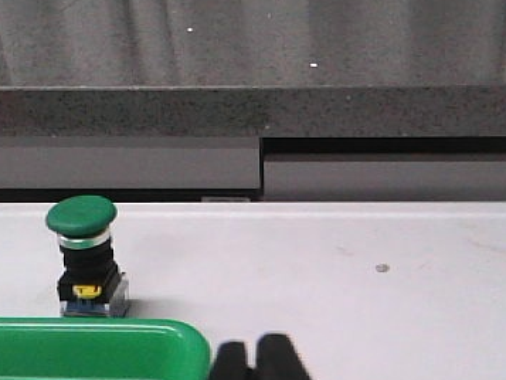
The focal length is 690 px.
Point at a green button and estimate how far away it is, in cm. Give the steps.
Location: (80, 216)
Edges: (46, 216), (114, 216)
Size in the image = 114 − 46 = 68 px
Actual size ≈ 3.7 cm
Depth = focal length × actual size / size in the image = 690 × 3.7 / 68 = 37.5 cm
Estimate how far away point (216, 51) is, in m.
0.575
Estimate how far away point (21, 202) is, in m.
0.573
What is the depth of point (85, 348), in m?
0.376
